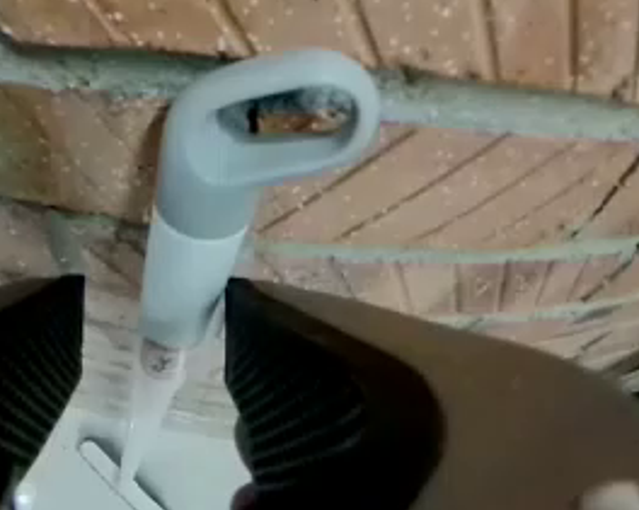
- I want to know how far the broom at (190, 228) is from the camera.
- Around 8.1 cm.
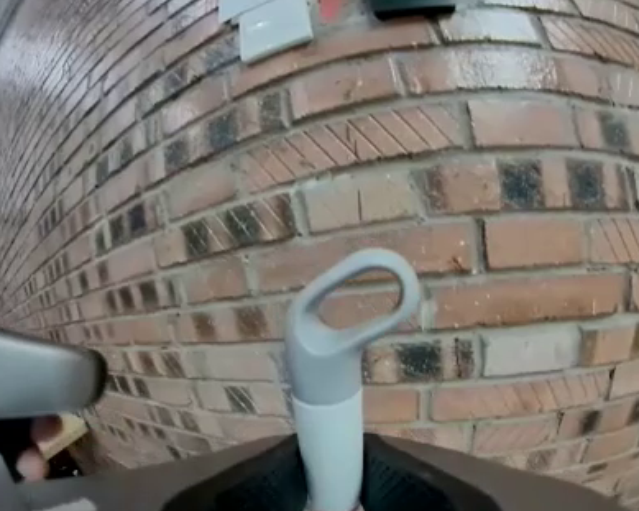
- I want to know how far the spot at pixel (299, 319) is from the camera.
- Around 7.6 cm.
